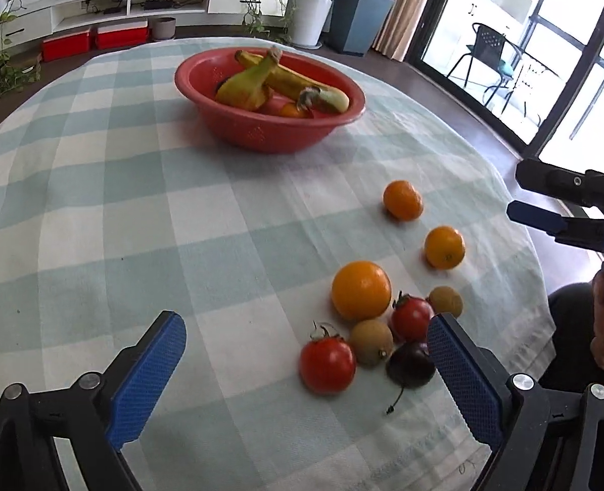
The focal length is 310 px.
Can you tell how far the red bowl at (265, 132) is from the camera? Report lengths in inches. The red bowl at (265, 132) sits 9.6 in from the camera.
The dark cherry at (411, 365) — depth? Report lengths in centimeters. The dark cherry at (411, 365) has a depth from the camera of 16.5 cm.
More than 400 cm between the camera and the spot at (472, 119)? no
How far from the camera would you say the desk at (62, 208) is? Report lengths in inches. In camera coordinates, the desk at (62, 208) has a depth of 7.4 in.
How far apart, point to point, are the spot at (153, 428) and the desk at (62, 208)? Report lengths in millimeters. Measured point to point, the spot at (153, 428) and the desk at (62, 208) are 174 mm apart.
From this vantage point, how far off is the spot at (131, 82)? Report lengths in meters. The distance between the lens and the spot at (131, 82) is 0.324 m.
